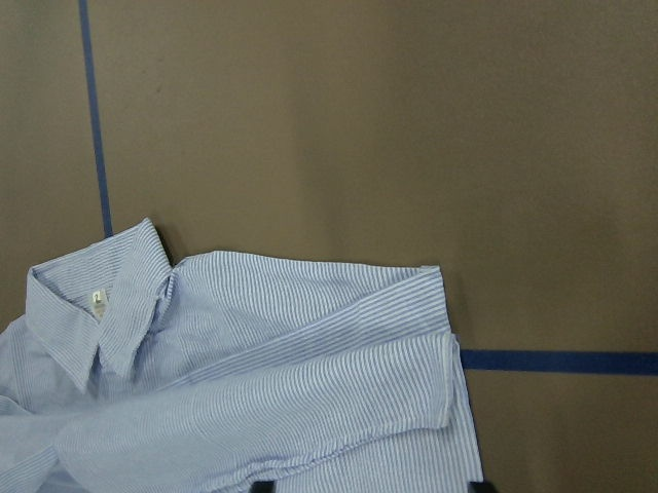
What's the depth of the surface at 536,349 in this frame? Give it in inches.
8.6
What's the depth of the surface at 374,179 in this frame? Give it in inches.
10.0
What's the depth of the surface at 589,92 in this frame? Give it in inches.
7.9
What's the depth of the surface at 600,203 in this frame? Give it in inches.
7.9
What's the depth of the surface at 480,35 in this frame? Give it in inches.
8.8
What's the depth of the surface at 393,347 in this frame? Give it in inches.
9.5
